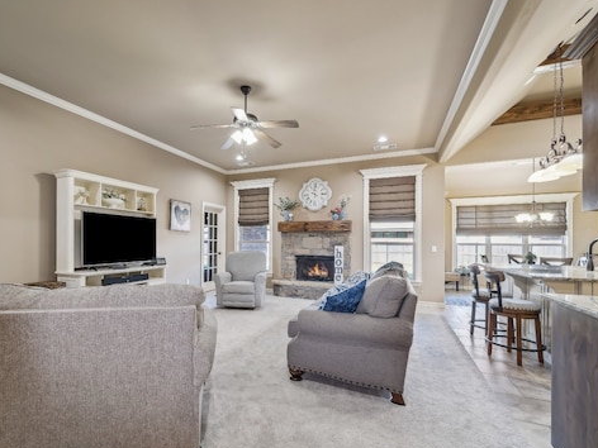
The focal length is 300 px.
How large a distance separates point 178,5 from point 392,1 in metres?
1.56

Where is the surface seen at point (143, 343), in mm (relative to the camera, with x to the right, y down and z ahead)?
(-741, 568, 1290)

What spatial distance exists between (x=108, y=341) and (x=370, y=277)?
2.27 m

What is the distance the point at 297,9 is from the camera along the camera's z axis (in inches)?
90.7

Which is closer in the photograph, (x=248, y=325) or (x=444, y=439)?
(x=444, y=439)

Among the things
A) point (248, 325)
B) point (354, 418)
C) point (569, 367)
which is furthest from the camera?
point (248, 325)

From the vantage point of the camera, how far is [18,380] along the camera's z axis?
3.71ft

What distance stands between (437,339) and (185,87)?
13.7 feet

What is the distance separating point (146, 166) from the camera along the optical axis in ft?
15.6

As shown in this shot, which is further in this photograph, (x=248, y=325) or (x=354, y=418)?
(x=248, y=325)

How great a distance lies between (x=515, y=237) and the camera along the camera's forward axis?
8505 millimetres

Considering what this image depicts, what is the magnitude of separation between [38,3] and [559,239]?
10420mm

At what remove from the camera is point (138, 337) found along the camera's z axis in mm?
1282

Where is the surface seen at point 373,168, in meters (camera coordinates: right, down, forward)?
(1.39, -1.07, 6.18)

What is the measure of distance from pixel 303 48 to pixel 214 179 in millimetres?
4381

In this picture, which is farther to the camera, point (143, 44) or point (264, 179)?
point (264, 179)

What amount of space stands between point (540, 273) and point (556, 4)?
7.79 feet

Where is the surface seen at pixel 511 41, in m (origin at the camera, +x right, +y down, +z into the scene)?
(1.43, -1.26, 2.34)

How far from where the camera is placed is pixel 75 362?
1197 millimetres

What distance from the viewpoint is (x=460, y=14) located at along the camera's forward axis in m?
2.49

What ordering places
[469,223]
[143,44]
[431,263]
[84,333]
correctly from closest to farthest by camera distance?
[84,333] < [143,44] < [431,263] < [469,223]

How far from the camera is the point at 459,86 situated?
3.58m

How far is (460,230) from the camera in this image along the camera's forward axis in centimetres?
879
